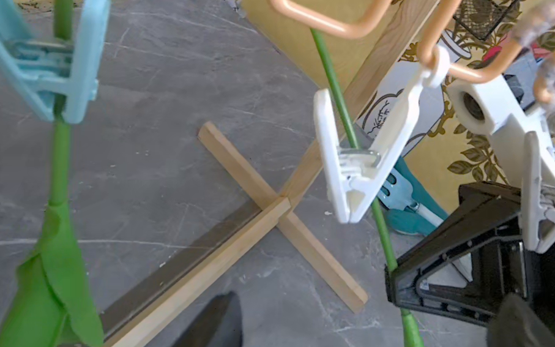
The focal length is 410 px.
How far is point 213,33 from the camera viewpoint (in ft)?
2.219

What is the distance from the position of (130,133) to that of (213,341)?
0.450 meters

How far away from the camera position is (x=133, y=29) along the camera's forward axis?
602 millimetres

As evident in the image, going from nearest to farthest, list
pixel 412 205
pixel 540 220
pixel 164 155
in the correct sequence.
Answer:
pixel 540 220, pixel 164 155, pixel 412 205

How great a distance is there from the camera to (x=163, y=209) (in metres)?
0.469

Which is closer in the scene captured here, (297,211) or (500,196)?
(500,196)

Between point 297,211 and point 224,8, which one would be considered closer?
point 297,211

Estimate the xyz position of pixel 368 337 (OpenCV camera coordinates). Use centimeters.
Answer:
(10.4, 16.3, 47.9)

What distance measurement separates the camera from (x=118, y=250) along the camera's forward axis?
43.1 cm

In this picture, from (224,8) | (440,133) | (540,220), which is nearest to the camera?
(540,220)

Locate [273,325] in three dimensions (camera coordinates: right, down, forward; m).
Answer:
(0.002, 0.134, 0.447)

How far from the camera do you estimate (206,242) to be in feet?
1.532

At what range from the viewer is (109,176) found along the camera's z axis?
46.8cm

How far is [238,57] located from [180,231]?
0.305 m

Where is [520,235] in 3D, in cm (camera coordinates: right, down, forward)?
(12.6, 3.1, 20.3)

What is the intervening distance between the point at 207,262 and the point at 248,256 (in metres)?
0.078

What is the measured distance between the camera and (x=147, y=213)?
18.18 inches

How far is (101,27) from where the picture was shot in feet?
0.348

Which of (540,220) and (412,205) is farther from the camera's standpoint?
(412,205)

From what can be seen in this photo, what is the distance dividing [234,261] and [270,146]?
180 millimetres

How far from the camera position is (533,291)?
8.20 inches

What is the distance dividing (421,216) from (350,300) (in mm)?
176

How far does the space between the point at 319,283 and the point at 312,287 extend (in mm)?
11
